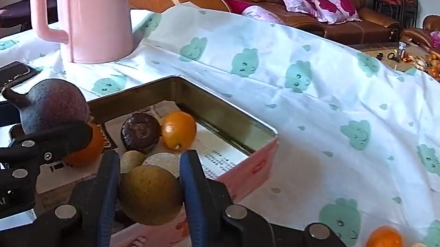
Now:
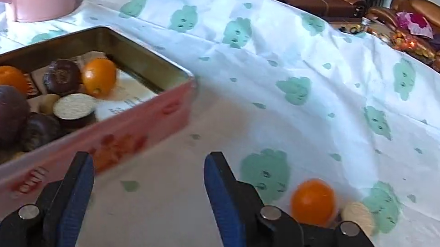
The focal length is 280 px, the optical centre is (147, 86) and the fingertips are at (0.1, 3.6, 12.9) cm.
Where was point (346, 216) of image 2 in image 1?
out of view
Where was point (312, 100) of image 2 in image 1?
[373, 143]
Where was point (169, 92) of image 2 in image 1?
[259, 151]
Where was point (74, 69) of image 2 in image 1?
[152, 123]
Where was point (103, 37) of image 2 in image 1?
[175, 87]
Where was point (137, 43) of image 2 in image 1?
[211, 93]
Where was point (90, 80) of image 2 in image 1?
[171, 135]
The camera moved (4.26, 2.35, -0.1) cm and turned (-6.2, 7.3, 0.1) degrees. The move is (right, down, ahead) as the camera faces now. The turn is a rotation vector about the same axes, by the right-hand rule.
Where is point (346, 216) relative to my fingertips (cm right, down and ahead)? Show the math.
In image 1: out of view, so can't triangulate
Depth by eye ≈ 13.5 cm
Right of the camera ≈ 13.1 cm
Down from the camera ≈ 8.6 cm
Offset = (right, down, depth) - fingertips = (13.1, 8.6, 13.5) - (0.1, 3.6, 12.9) = (13.0, 5.0, 0.6) cm
Would the fingertips close on that exact spot? no
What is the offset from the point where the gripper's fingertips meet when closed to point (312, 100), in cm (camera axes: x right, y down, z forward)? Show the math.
In image 1: (373, 143)
Lens distortion: too large to triangulate
Depth by eye ≈ 29.1 cm
Right of the camera ≈ 19.5 cm
Down from the camera ≈ 1.6 cm
Offset = (right, down, depth) - fingertips = (19.5, 1.6, 29.1) - (0.1, 3.6, 12.9) = (19.4, -2.0, 16.2) cm
Would the fingertips close on that exact spot? no
